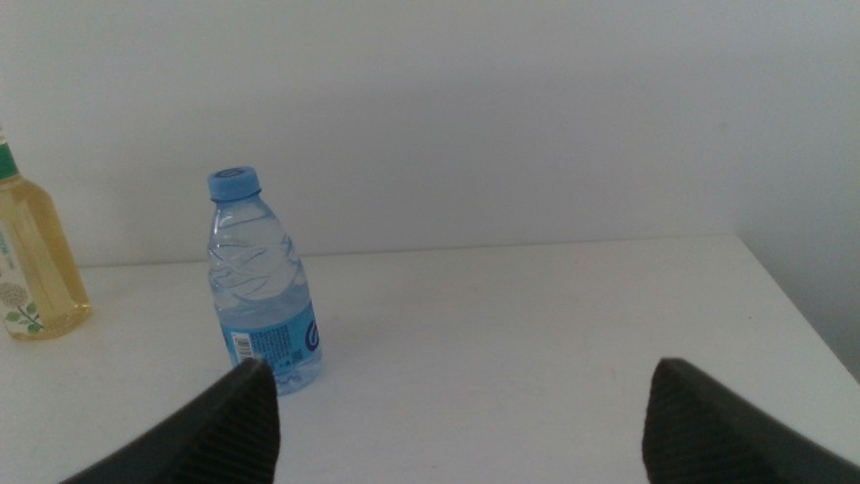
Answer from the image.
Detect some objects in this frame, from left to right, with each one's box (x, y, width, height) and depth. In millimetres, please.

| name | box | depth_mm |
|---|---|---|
| yellow liquid bottle | [0, 128, 91, 211] | 546 |
| clear plastic water bottle | [208, 167, 113, 228] | 413 |

